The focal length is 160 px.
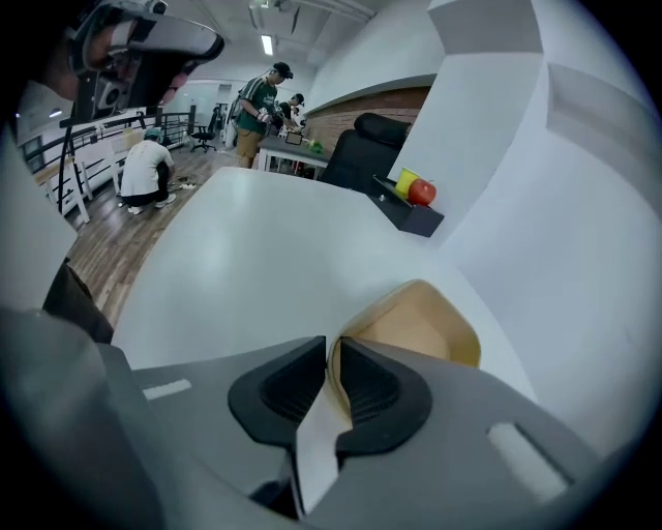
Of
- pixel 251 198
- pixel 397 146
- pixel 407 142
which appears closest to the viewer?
pixel 251 198

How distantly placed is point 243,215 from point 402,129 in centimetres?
87.2

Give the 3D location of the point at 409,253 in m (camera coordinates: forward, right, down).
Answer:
(0.324, 0.170, -0.018)

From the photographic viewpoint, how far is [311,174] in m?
2.237

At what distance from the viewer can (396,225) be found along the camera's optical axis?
402mm

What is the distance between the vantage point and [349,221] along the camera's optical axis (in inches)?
13.13

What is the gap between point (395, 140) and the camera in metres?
0.664

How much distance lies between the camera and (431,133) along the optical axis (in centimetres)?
41.2

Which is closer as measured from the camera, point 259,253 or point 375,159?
point 259,253

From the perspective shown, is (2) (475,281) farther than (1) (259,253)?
Yes

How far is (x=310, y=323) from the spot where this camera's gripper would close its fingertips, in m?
0.046

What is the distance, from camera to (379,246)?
0.973 ft

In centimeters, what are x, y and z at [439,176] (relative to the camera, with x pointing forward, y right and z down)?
(41.4, 35.0, -27.6)

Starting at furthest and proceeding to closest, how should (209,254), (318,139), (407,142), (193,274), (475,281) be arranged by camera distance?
(318,139)
(407,142)
(475,281)
(209,254)
(193,274)

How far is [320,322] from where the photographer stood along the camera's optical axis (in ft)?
0.503

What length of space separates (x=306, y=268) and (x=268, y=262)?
0.048m

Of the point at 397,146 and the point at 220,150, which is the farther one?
the point at 220,150

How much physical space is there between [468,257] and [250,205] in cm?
61.2

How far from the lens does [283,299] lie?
15.8 centimetres

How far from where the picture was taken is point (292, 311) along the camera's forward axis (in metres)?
0.152

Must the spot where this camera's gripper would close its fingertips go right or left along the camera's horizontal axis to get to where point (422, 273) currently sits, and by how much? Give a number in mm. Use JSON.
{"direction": "right", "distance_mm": 188}

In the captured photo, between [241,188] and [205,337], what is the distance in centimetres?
30.1

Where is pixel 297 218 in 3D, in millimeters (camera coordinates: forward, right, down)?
(272, -62, -76)

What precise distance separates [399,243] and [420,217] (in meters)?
0.120

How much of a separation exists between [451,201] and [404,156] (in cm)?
30.2

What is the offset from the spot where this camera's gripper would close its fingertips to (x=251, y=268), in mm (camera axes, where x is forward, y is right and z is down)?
(62, -86, -44)
